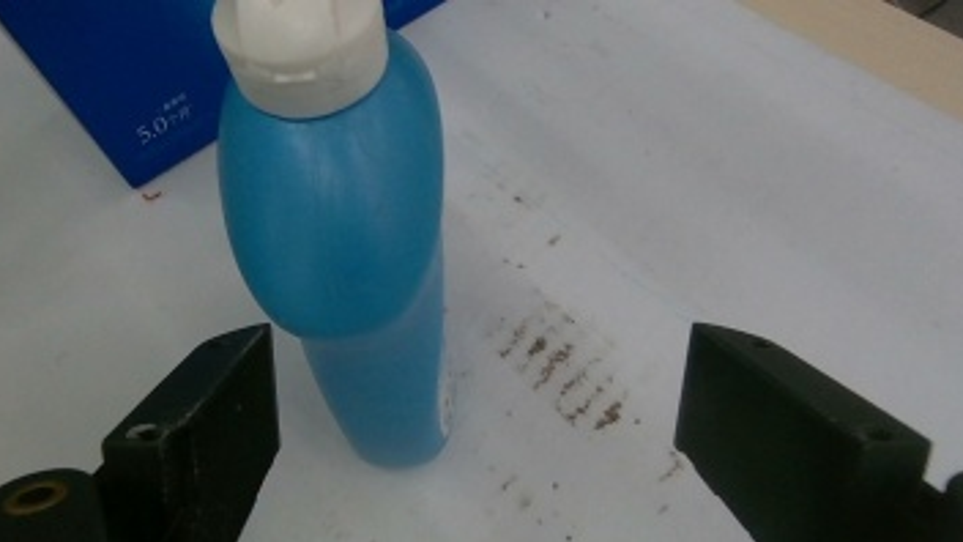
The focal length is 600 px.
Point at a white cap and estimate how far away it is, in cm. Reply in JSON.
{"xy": [305, 47], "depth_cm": 10.8}
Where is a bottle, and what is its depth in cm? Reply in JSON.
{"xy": [329, 124], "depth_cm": 12.2}
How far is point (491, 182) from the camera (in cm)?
32.3
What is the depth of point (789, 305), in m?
0.28
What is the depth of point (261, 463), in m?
0.09
